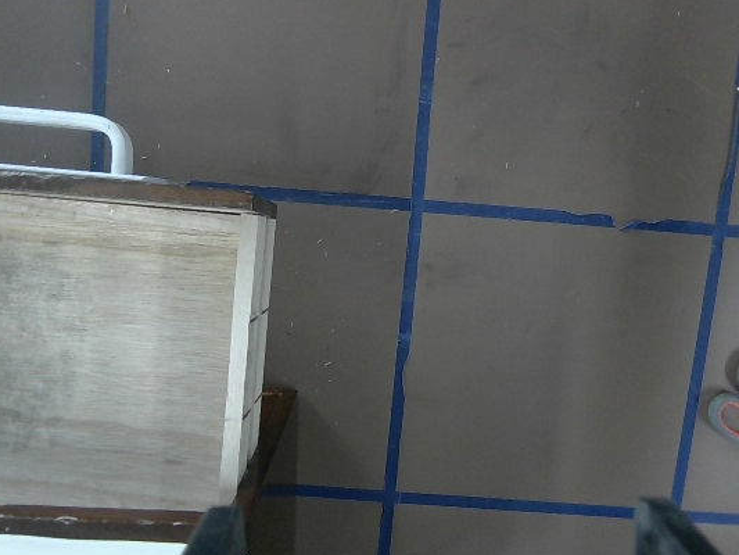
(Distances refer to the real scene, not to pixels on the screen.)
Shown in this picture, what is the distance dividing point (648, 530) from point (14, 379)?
36.7cm

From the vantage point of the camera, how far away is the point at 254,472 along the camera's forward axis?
0.356 m

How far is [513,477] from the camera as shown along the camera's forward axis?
524 millimetres

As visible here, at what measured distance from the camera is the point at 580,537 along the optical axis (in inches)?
20.86

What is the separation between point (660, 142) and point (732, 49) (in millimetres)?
86

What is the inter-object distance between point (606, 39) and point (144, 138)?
0.354 metres

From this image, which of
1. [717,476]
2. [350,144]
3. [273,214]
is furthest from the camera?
[717,476]

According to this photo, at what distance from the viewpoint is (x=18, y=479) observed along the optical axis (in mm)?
388

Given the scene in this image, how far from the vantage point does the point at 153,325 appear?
0.383 metres

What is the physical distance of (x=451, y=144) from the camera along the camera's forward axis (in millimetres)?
490

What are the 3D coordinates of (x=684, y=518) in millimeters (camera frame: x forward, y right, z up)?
(130, 65, -50)

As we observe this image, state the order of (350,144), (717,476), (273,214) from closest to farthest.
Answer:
(273,214), (350,144), (717,476)

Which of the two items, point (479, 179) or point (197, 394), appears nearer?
point (197, 394)

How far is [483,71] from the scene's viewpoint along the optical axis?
18.99 inches

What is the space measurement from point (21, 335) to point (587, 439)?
41.7cm

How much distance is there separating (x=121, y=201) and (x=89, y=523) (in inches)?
6.03

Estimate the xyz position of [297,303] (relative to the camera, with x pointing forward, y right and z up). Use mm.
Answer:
(506, -56, -20)

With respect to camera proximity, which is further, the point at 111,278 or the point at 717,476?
the point at 717,476

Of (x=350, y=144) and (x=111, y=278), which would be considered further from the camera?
(x=350, y=144)

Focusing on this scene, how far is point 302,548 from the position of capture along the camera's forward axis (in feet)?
1.746

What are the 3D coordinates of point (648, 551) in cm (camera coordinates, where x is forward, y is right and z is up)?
(13.6, 6.0, -5.9)

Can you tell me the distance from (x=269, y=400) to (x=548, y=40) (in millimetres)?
342

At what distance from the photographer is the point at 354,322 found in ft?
1.667
